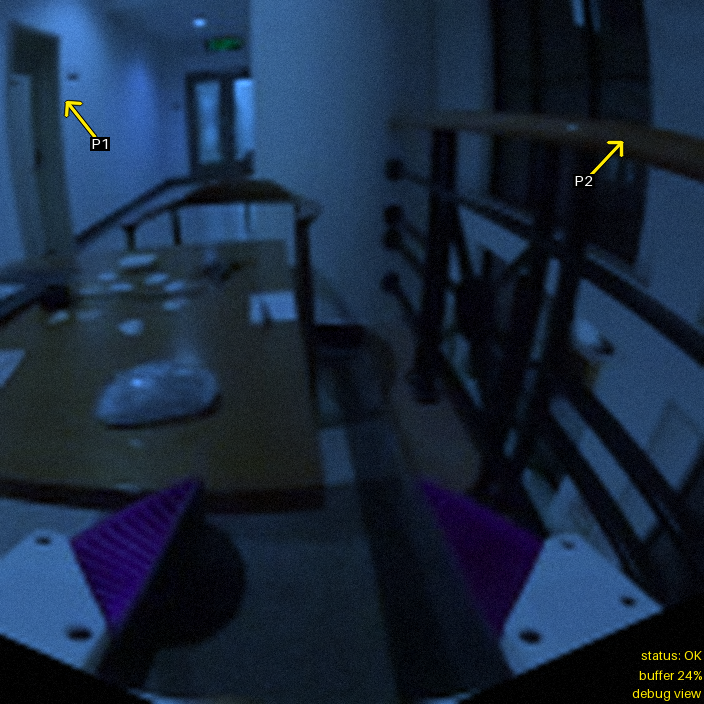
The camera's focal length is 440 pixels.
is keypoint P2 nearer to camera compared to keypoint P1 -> Yes
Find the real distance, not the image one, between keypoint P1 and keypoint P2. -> Approximately 430 centimeters.
